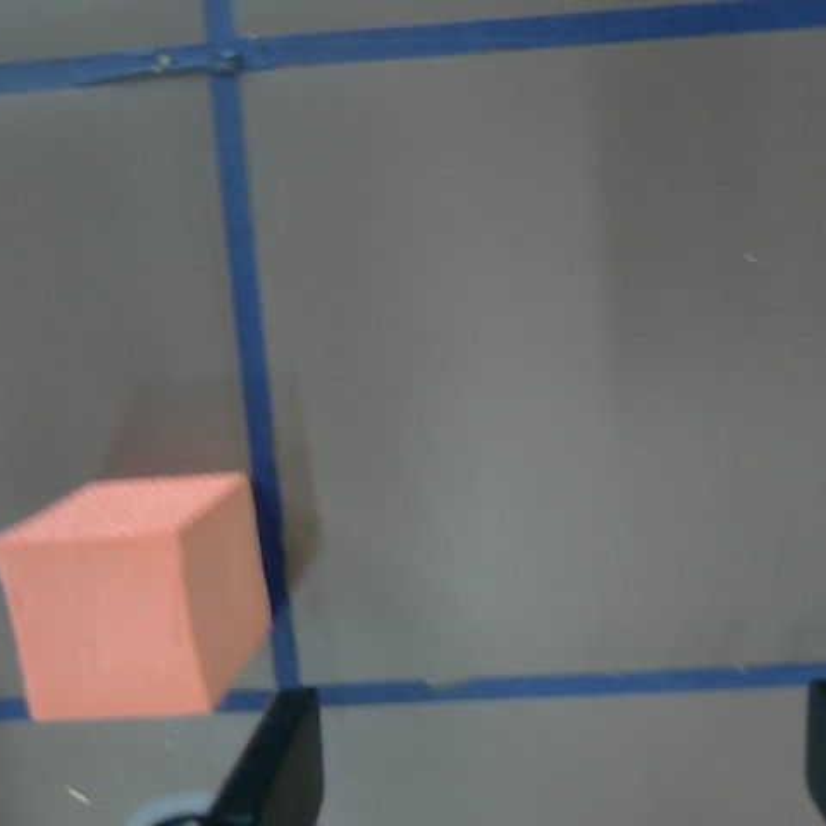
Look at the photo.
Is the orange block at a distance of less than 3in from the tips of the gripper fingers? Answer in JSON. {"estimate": false}
